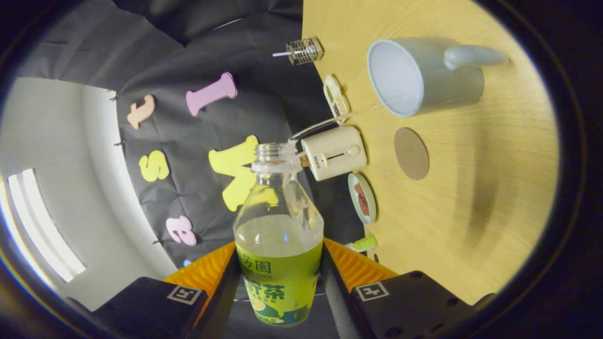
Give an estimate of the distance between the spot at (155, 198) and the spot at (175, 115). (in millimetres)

545 mm

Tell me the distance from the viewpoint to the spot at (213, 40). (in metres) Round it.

0.67 m

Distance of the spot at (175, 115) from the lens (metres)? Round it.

0.74 m

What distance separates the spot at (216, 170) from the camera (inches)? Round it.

32 in

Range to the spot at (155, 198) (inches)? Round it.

32 in

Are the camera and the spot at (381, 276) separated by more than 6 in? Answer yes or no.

No

